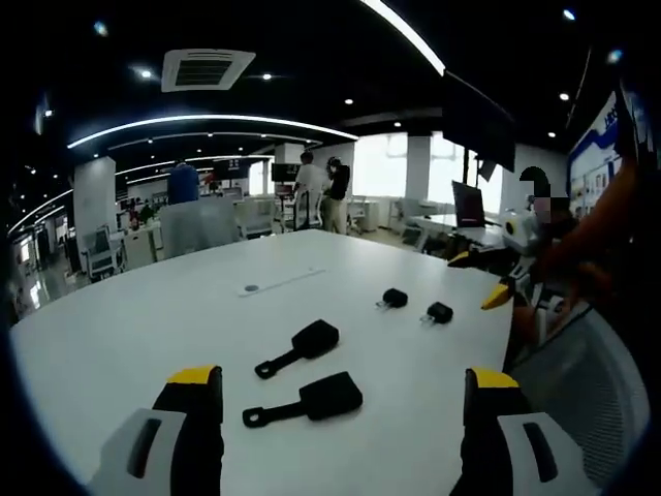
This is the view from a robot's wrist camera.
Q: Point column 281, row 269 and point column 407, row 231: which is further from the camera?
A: Point column 407, row 231
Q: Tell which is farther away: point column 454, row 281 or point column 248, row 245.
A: Point column 248, row 245
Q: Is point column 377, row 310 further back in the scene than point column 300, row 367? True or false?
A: True
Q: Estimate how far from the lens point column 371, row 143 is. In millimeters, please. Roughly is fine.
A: Approx. 4732 mm
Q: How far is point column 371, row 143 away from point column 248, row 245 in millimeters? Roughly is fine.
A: Approx. 4912 mm
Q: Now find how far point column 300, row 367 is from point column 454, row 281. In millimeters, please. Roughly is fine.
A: Approx. 529 mm
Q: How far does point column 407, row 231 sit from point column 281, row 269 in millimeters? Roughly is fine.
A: Approx. 2125 mm
